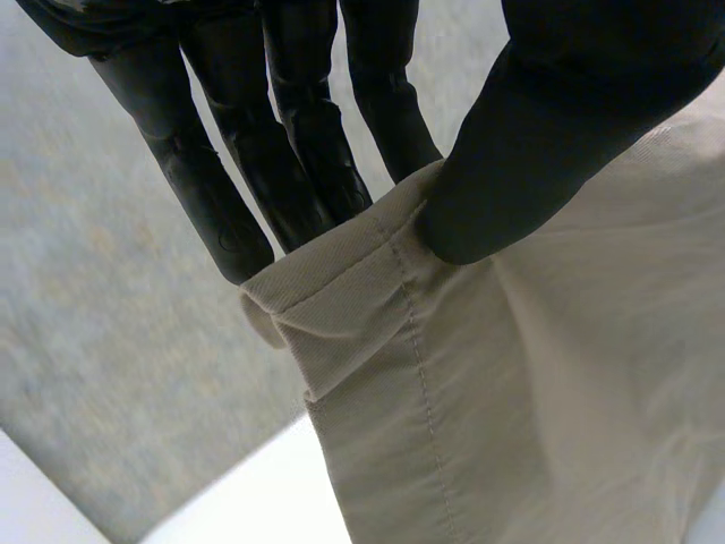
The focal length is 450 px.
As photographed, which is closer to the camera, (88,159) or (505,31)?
(88,159)

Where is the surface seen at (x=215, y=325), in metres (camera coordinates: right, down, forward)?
(-0.250, 0.085, 0.750)

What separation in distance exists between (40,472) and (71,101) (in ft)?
1.827

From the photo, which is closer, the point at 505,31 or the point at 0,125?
the point at 0,125

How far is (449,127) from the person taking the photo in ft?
2.879

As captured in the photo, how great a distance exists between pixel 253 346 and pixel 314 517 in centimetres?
30.5

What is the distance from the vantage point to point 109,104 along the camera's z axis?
26.37 inches

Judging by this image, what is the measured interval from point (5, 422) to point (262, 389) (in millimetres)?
379

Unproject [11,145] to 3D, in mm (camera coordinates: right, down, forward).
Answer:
(-507, -188, 635)

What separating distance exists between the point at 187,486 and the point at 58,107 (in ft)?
2.090

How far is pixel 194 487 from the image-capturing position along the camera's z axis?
2.490 ft

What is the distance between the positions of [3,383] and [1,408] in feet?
0.124

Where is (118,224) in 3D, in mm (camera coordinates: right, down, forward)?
(-382, -79, 689)

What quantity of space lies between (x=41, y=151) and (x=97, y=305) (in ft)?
0.789

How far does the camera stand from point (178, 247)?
0.721 m

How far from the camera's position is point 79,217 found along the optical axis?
670 mm

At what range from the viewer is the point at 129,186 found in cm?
69.0

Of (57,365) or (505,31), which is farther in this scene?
(505,31)

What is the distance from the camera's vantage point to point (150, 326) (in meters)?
0.716

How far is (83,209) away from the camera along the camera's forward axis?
2.202 feet

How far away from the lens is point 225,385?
0.764m
